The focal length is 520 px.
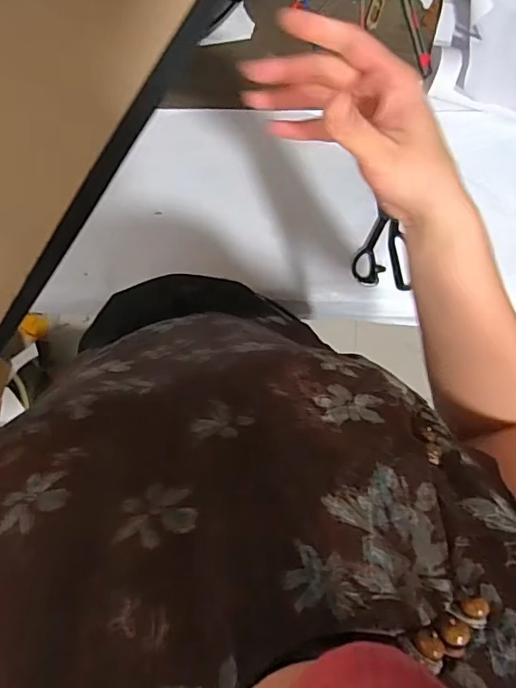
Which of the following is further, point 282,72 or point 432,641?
point 282,72

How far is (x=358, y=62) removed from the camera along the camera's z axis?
313mm

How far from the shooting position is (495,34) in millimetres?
719

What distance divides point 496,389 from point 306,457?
213 mm

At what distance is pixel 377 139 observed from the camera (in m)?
0.291

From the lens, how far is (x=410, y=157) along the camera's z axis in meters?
0.303

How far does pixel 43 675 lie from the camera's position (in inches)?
7.46

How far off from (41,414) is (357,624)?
0.195 m

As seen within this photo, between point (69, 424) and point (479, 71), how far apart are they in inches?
29.38

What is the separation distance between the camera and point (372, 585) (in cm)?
20.5

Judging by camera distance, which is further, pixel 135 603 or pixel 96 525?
pixel 96 525

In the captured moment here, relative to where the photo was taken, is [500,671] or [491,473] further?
[491,473]

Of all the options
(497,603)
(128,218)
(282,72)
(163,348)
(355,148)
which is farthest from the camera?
(128,218)

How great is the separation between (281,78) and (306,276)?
0.451 metres

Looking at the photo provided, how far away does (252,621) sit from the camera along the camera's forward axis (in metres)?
0.185

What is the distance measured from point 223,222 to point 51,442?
1.728 ft

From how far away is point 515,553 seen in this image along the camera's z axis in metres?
0.234

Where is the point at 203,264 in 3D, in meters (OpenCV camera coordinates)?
(-0.082, -0.120, 0.764)

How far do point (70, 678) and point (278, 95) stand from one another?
1.072 ft

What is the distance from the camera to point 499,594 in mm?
219

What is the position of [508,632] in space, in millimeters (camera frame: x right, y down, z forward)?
(92, 105, 203)

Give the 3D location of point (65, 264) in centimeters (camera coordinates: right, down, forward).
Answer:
(-26.9, -11.2, 71.3)

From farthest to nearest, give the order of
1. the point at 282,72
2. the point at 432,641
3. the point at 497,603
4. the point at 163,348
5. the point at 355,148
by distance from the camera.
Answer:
1. the point at 163,348
2. the point at 282,72
3. the point at 355,148
4. the point at 497,603
5. the point at 432,641
